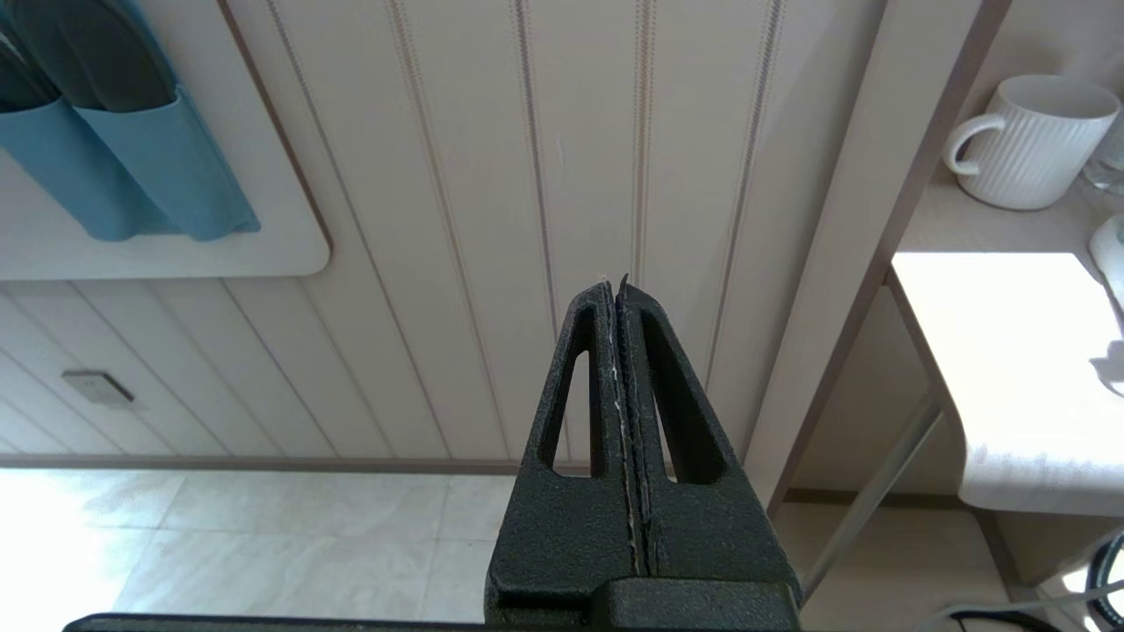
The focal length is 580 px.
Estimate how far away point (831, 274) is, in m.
0.58
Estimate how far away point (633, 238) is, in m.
0.69
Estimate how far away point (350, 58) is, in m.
0.55
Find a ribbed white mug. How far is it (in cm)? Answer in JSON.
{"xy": [1043, 124], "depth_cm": 45.4}
